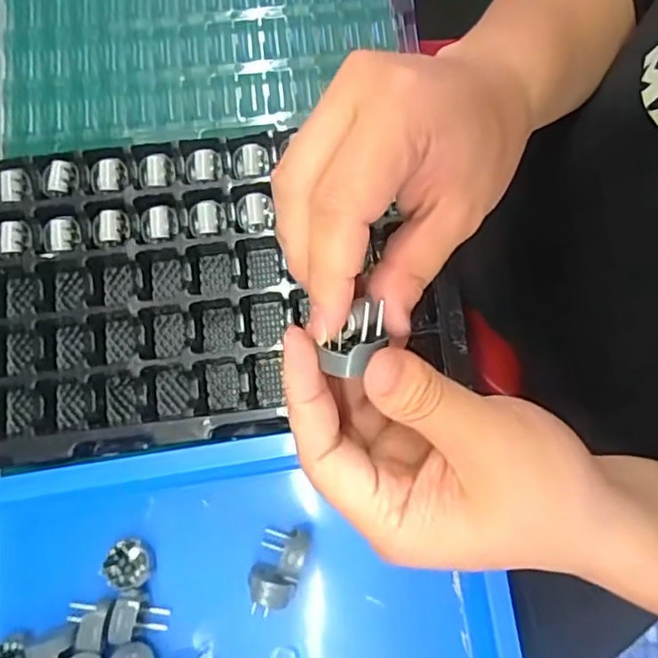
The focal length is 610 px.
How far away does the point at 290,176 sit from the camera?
212 millimetres

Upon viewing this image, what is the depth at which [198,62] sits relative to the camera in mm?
434

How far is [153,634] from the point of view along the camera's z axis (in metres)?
0.40

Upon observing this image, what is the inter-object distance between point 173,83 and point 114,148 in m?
0.07

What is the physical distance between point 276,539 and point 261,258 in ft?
0.60

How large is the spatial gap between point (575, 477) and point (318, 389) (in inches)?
4.00

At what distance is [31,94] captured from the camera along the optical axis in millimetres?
434

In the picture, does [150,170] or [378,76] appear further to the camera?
[150,170]

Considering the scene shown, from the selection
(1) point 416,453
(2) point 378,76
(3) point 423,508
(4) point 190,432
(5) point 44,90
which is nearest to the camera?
(2) point 378,76

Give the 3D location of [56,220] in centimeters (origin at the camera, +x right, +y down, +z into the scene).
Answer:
(-18.0, -7.3, 40.9)

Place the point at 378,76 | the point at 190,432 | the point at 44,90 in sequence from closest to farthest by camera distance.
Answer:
the point at 378,76, the point at 190,432, the point at 44,90

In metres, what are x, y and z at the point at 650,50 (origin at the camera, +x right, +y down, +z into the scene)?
(0.176, -0.152, 0.306)

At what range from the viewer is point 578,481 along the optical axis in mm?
232

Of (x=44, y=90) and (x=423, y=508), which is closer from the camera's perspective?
(x=423, y=508)

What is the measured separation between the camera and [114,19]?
1.433 ft

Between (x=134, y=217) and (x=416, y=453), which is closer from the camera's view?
(x=416, y=453)

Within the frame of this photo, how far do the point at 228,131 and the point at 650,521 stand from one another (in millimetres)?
339

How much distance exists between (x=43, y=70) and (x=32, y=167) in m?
0.08

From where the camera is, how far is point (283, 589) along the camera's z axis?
380mm

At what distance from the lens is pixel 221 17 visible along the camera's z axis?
427mm

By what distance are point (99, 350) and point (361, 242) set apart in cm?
26.5

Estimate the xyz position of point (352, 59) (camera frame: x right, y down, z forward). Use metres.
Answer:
(0.009, -0.101, 0.218)

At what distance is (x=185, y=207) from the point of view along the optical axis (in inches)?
16.11
